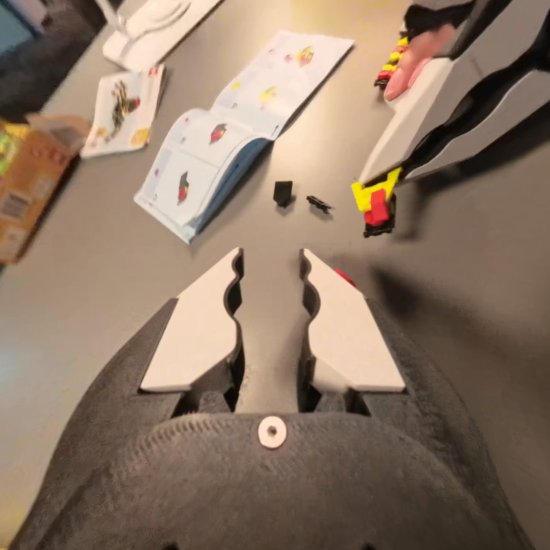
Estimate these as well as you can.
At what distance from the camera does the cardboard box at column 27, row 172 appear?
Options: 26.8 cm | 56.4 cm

26.8 cm

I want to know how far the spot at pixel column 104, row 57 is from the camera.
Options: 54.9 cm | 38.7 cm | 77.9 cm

38.7 cm

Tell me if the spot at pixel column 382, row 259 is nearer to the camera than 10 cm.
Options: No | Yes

No

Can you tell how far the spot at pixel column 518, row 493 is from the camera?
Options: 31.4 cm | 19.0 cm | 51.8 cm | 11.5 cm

11.5 cm

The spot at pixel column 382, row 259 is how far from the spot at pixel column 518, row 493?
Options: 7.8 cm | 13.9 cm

13.9 cm

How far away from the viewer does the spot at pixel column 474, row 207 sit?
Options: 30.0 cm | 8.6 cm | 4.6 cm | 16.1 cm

16.1 cm

